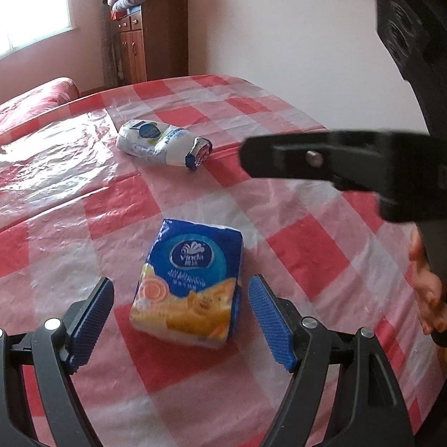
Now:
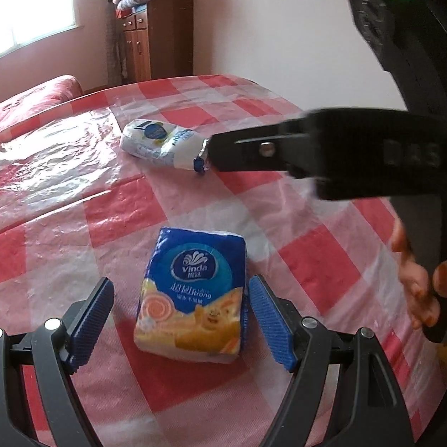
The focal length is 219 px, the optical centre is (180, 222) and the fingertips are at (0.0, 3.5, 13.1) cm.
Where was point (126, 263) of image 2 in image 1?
[123, 253]
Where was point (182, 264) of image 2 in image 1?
[180, 253]
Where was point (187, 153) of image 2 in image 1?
[179, 150]
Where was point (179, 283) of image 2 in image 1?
[176, 269]
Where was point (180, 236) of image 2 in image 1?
[181, 227]
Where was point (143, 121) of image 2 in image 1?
[138, 122]
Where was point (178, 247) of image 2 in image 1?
[178, 237]
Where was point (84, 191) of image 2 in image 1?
[83, 188]
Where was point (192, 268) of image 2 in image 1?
[189, 257]
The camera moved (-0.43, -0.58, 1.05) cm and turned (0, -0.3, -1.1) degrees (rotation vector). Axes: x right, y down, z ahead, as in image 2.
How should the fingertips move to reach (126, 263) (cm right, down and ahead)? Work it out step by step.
In image 1: (123, 253)
Lens distortion: small
With the camera's turn undone = (123, 253) rotated by (0, 0.3, 1.1) degrees = (124, 252)
Parallax in y = 252 − 263 = -11 px
Pixels from centre = 252 − 222 = 30 px
Depth = (focal length × move down − pixels from centre × move ahead) / parallax = (219 × (-0.58) − 30 × 1.05) / (-11) = (-127.02 − 31.5) / (-11) = -158.52 / (-11) = 14.4 cm
Right of the camera ≈ -3.7 cm
Down from the camera ≈ 2.8 cm
Offset = (right, down, depth) − fingertips = (-3.7, 2.8, 14.4) − (0.0, 3.5, 13.1) = (-3.7, -0.7, 1.3) cm
Between the fingers? no
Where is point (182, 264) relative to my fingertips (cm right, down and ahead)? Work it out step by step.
In image 1: (180, 253)
Lens distortion: too large to triangulate
Estimated depth ≈ 11.9 cm
Right of the camera = (x − centre x) × depth / focal length = (182 − 180) × 11.9 / 219 = 0.1 cm
Down from the camera = (y − centre y) × depth / focal length = (264 − 222) × 11.9 / 219 = 2.3 cm
Offset = (right, down, depth) − fingertips = (0.1, 2.3, 11.9) − (0.0, 3.5, 13.1) = (0.1, -1.2, -1.2) cm
Between the fingers? maybe
